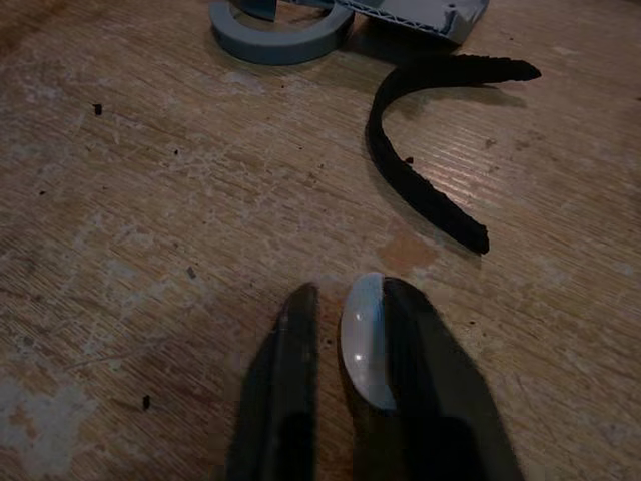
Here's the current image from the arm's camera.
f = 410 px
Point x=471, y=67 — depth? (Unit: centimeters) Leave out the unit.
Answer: 16
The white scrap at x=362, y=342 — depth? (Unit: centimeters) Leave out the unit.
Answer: 10
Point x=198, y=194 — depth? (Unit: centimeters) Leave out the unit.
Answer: 13
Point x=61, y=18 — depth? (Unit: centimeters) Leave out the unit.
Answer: 19
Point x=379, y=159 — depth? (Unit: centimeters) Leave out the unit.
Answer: 14
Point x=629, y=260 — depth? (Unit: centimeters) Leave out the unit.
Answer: 12
